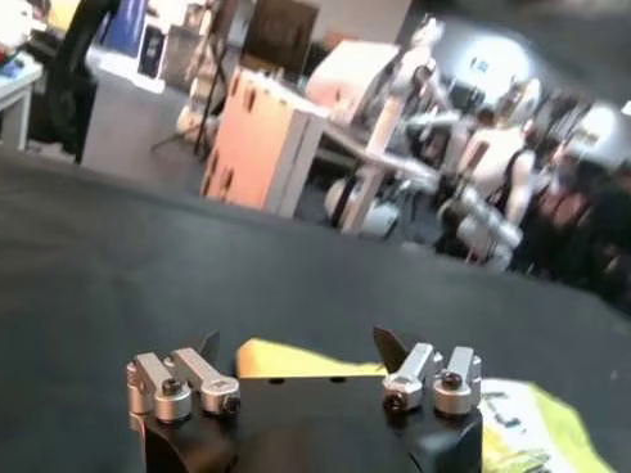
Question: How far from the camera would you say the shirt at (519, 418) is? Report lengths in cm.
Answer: roughly 33.4 cm

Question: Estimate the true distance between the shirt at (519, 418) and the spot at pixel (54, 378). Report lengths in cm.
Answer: roughly 33.3 cm

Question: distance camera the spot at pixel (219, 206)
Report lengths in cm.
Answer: roughly 57.8 cm

